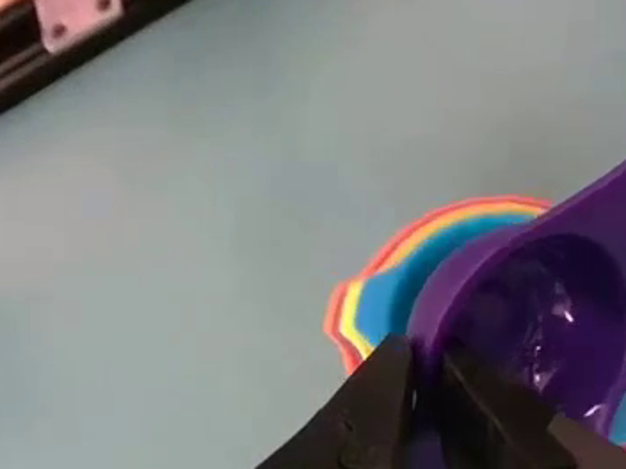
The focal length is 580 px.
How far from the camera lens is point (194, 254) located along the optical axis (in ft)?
0.877

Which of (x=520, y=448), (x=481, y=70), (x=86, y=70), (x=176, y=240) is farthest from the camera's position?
(x=86, y=70)

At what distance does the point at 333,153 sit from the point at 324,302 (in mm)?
70

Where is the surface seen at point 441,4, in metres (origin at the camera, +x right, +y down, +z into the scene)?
(0.062, -0.110, 0.274)

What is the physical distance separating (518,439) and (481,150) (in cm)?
18.8

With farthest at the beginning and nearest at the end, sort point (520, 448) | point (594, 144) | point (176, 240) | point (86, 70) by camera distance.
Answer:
1. point (86, 70)
2. point (176, 240)
3. point (594, 144)
4. point (520, 448)

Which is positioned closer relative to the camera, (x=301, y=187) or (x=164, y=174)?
(x=301, y=187)

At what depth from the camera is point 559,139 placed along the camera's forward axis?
8.84 inches

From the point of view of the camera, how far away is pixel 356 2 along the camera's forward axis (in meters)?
0.294

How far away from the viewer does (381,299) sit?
0.153 m

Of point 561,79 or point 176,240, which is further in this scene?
point 176,240

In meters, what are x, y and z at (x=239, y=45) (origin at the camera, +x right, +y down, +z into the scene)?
(-0.038, -0.099, 0.312)

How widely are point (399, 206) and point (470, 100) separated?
58 millimetres

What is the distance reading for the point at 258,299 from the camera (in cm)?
24.6

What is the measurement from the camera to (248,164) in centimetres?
27.7

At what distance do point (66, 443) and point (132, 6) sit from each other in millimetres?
231

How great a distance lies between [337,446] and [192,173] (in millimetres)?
237

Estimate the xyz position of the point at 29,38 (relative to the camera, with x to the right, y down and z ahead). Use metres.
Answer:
(-0.169, -0.117, 0.367)

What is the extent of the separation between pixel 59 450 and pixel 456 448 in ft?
0.727

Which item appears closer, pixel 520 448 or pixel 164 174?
pixel 520 448

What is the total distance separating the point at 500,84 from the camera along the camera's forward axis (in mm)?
245

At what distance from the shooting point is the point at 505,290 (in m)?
0.112

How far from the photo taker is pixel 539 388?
11.4 centimetres
